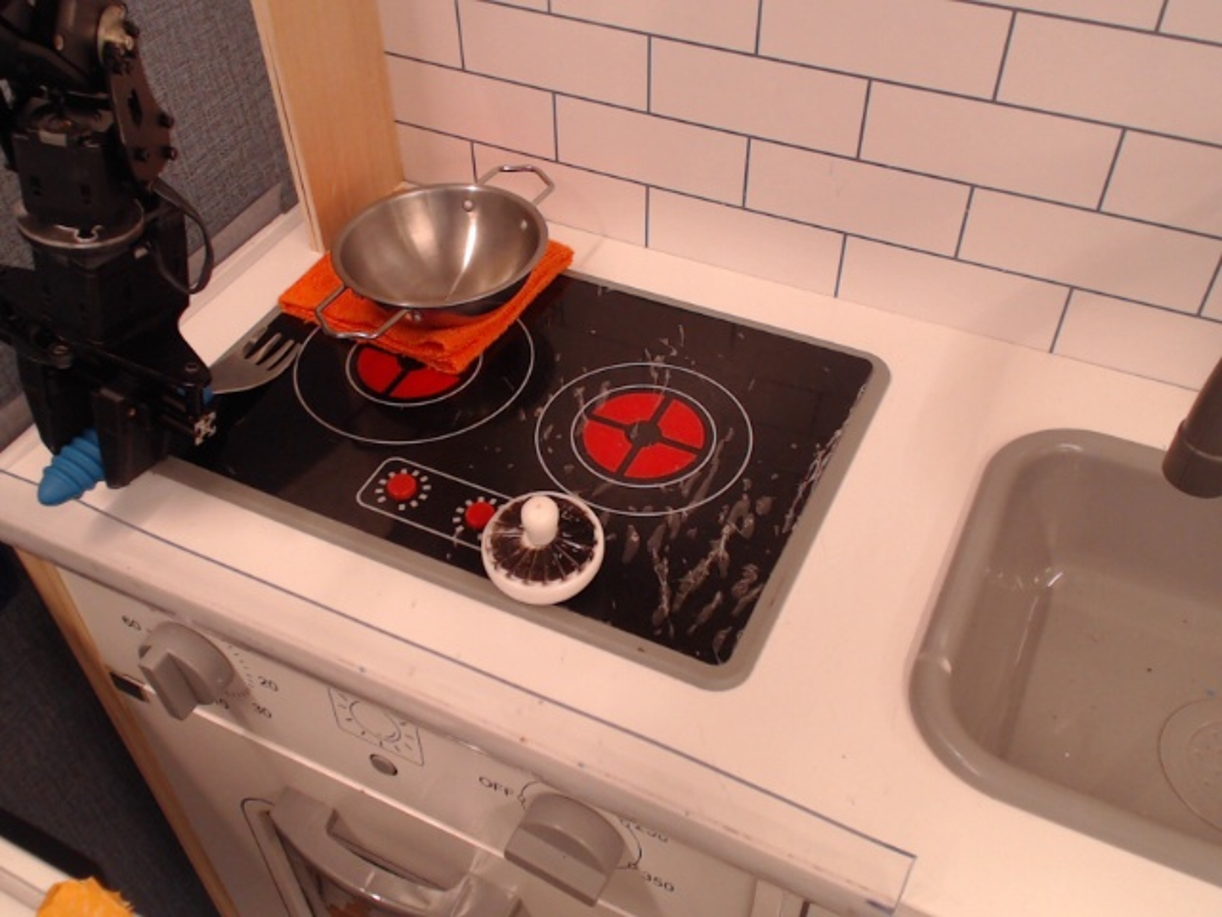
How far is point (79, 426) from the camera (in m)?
0.463
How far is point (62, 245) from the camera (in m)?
0.380
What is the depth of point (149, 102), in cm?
38.4
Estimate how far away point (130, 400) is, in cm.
41.7
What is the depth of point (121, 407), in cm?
41.8
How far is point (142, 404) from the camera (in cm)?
42.3
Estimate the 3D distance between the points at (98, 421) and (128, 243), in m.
0.100
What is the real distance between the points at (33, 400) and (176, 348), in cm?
7.1
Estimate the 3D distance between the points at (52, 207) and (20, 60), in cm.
6.5
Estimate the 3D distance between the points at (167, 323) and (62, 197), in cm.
6.3
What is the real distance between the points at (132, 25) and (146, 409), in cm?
13.6
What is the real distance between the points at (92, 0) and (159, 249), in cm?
9.8
